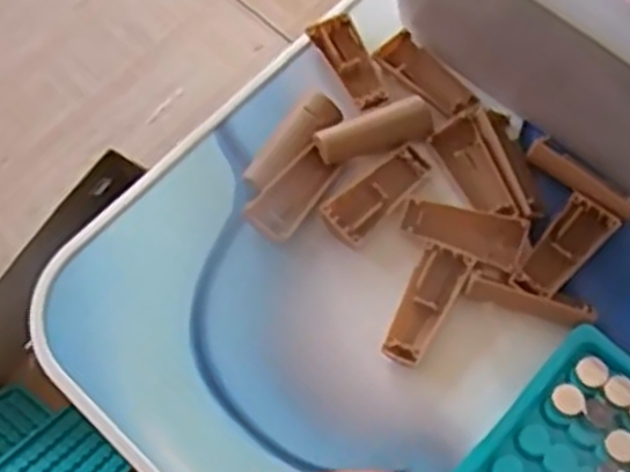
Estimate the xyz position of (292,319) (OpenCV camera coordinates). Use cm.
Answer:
(-0.9, 3.4, 35.5)

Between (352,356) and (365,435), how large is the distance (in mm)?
31

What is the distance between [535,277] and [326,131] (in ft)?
0.342

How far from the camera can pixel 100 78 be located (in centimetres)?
106.1

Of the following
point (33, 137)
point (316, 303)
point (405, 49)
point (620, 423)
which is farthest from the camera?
point (33, 137)

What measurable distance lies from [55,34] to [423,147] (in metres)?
0.807

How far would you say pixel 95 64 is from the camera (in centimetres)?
106.3

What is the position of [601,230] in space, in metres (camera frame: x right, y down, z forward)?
(0.115, -0.002, 0.354)

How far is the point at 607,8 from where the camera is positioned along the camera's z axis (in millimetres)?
271

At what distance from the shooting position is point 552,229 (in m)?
0.354

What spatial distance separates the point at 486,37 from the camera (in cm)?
38.4

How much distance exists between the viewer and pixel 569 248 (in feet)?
1.155

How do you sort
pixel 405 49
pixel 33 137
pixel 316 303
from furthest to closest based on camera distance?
pixel 33 137 → pixel 405 49 → pixel 316 303

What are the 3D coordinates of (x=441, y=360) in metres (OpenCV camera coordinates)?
(0.050, 0.049, 0.347)

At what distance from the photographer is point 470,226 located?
1.183 ft

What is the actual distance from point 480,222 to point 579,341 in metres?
0.062

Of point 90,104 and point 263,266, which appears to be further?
point 90,104

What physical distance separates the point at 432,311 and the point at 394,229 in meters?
0.038

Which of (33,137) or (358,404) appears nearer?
(358,404)

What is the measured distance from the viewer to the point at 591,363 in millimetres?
328

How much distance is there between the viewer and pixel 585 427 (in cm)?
32.5

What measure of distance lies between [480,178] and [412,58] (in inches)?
2.63
